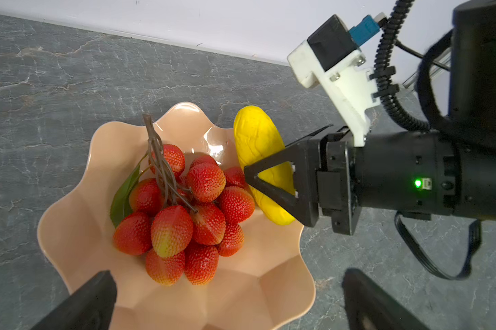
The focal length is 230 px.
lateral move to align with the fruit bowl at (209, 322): Left: 0.4 in.
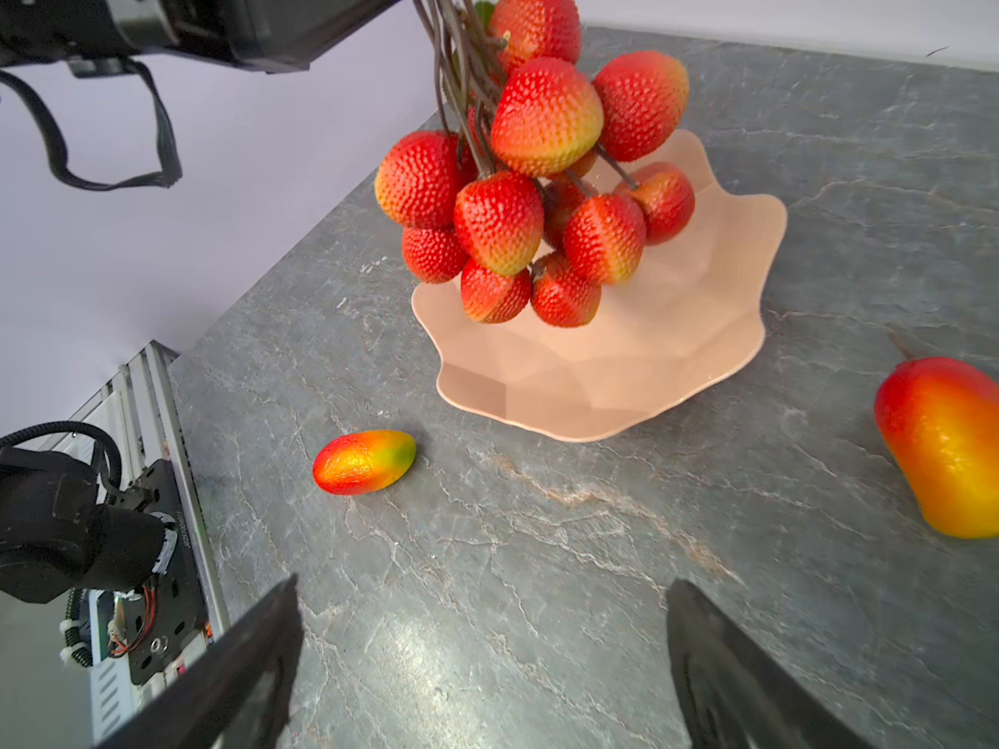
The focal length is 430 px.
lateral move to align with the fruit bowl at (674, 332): Right: 5.5 in.
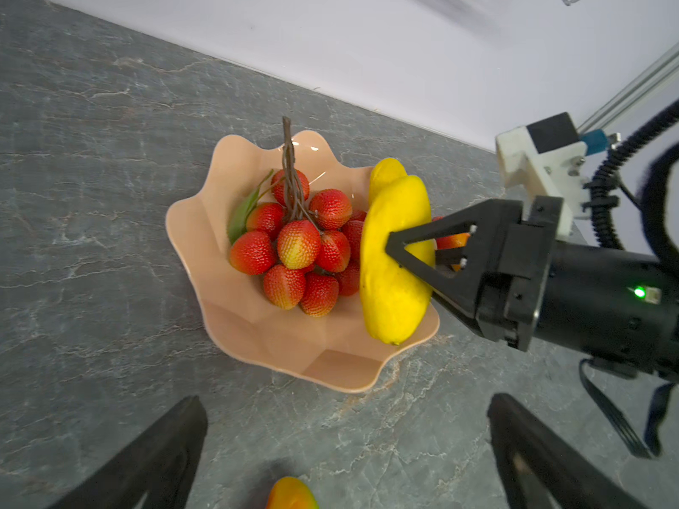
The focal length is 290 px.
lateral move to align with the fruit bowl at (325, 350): Left: 0.4 in.
